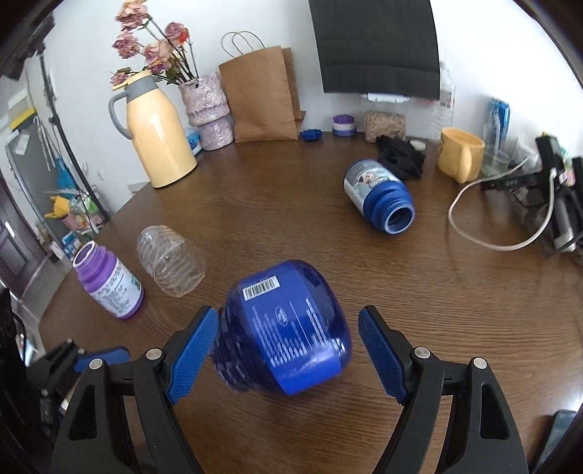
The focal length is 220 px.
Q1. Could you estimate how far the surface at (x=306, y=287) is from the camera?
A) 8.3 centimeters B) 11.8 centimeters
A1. B

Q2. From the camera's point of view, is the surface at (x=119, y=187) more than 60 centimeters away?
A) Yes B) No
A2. A

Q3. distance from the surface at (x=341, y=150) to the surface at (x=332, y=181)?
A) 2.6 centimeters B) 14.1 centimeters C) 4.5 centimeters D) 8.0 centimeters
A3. B

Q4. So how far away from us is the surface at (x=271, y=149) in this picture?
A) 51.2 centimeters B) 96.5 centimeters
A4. A

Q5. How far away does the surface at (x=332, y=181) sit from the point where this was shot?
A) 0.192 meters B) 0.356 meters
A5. B

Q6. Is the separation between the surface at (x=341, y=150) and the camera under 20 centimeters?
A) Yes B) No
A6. B

